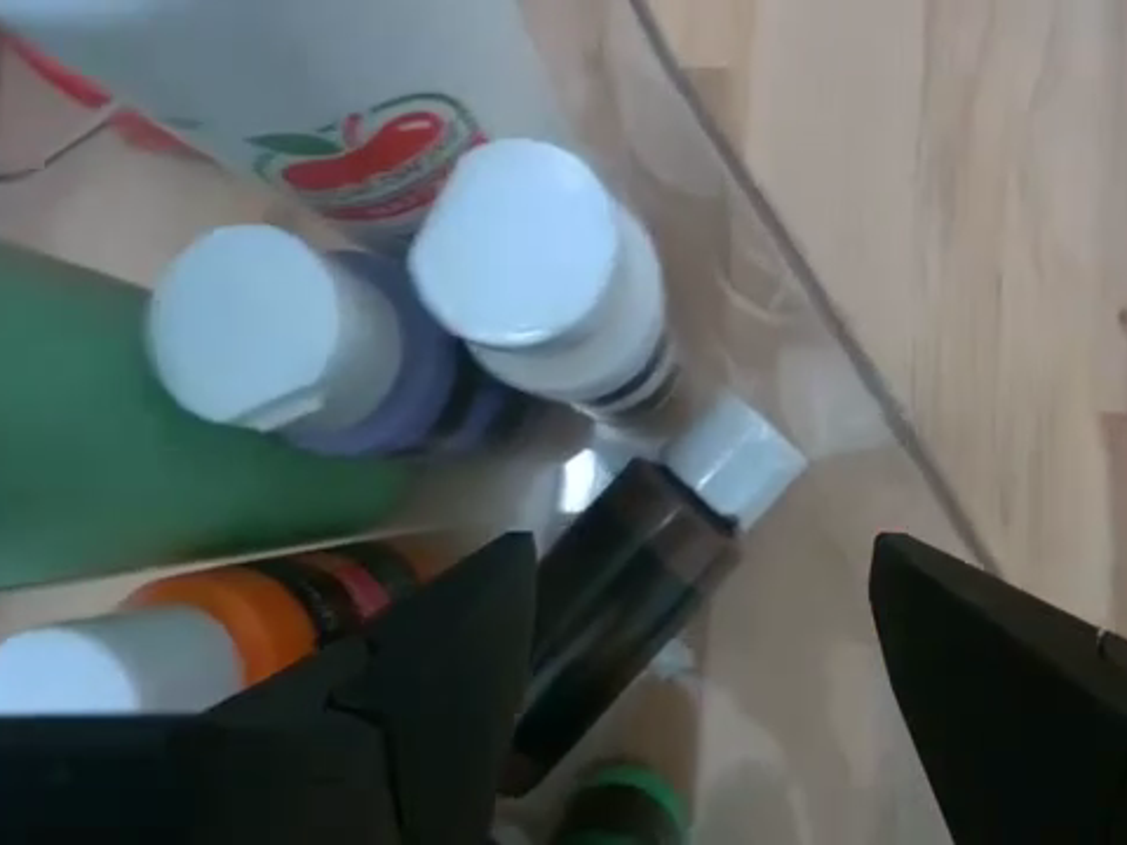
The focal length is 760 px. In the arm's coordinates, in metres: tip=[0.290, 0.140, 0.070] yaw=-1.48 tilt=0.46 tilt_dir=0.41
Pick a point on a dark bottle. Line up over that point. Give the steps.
Dark bottle: at (637, 562)
Spot straight below the gripper: (744, 534)
Error right in the picture: about -0.020 m
Error up in the picture: about -0.003 m
Picture right, in the arm's axes = (cos(yaw), sin(yaw)) = (cos(-1.48), sin(-1.48)) = (0.091, -0.996)
Picture up, in the arm's axes = (-sin(yaw), cos(yaw)) = (0.996, 0.091)
Move = error right * picture right + error up * picture up = -0.020 * (0.091, -0.996) + (-0.003) * (0.996, 0.091) = (-0.005, 0.020) m
Goal = tip + move = (0.290, 0.140) + (-0.005, 0.020) = (0.285, 0.160) m
Length of the move = sqrt((-0.005)^2 + 0.020^2) = 0.021 m
Lined up before the move (within 0.02 m)? 0.021 >= 0.02, so no
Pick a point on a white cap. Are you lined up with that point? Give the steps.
White cap: at (142, 660)
Spot straight below the gripper: (744, 534)
Error right in the picture: about -0.075 m
Error up in the picture: about -0.012 m
Picture right, in the arm's axes = (cos(yaw), sin(yaw)) = (cos(-1.48), sin(-1.48)) = (0.091, -0.996)
Picture up, in the arm's axes = (-sin(yaw), cos(yaw)) = (0.996, 0.091)
Move = error right * picture right + error up * picture up = -0.075 * (0.091, -0.996) + (-0.012) * (0.996, 0.091) = (-0.019, 0.074) m
Goal = tip + move = (0.290, 0.140) + (-0.019, 0.074) = (0.271, 0.214) m
Length of the move = sqrt((-0.019)^2 + 0.074^2) = 0.076 m
Lined up (within 0.02 m)? 0.076 >= 0.02, so no
